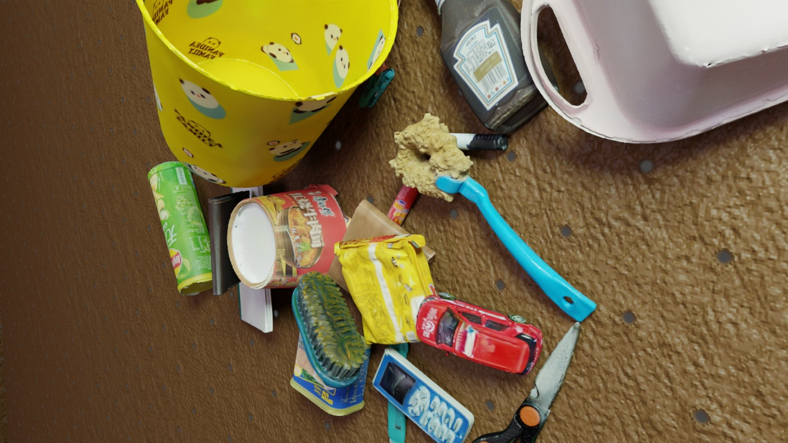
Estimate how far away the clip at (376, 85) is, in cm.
63.8
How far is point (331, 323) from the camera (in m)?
0.61
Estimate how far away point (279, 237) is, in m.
0.65
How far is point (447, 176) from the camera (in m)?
0.50
